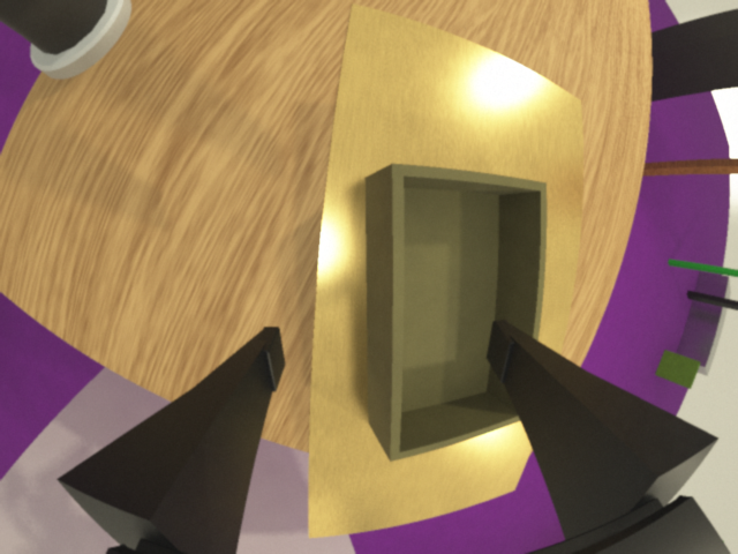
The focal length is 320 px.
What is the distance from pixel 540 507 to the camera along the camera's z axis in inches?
58.48

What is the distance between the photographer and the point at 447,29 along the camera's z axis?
0.210 meters

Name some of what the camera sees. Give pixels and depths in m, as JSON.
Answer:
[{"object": "bin", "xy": [446, 299], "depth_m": 0.238}]

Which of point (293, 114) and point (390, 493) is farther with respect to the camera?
point (390, 493)

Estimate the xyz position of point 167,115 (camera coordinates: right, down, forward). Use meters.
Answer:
(-0.133, -0.106, 0.164)

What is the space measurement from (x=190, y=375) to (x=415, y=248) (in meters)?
0.184

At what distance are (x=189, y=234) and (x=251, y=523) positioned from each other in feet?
1.833

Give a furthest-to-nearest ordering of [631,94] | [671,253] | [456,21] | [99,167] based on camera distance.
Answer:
[671,253] > [631,94] > [456,21] > [99,167]

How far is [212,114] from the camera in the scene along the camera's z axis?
173mm

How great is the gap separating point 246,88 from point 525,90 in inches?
9.48

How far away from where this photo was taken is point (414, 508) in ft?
0.892

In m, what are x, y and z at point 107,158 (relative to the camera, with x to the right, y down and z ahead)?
(-0.176, -0.080, 0.155)

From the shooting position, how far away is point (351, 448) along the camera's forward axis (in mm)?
237

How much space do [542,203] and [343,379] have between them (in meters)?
0.190

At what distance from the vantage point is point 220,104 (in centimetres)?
17.4

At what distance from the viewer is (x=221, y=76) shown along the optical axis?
17.0 centimetres

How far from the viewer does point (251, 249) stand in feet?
0.641

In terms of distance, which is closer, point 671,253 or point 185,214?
point 185,214
